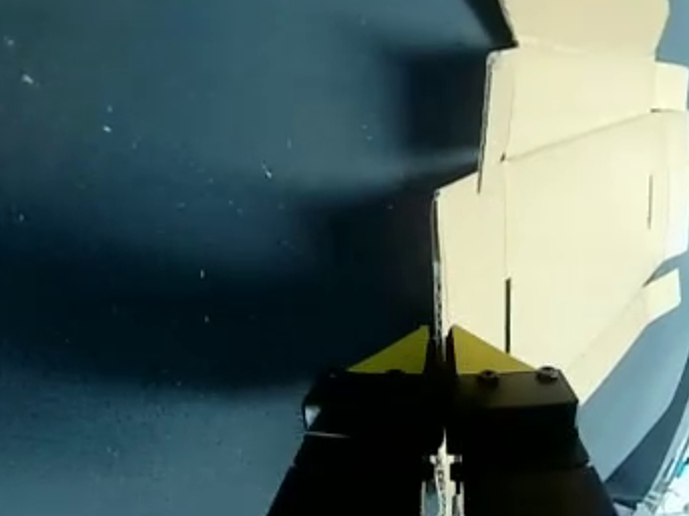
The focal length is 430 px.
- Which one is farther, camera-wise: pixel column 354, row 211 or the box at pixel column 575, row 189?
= box at pixel column 575, row 189
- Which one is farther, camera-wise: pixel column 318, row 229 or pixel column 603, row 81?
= pixel column 603, row 81
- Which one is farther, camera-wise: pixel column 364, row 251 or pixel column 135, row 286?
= pixel column 364, row 251
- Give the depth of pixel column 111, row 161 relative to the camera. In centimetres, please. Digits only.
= 7.4
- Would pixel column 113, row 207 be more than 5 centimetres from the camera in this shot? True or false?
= True
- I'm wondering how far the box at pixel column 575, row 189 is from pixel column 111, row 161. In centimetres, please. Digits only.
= 17.5
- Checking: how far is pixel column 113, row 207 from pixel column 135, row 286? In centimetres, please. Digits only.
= 1.7
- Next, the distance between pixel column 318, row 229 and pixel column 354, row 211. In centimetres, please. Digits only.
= 1.1
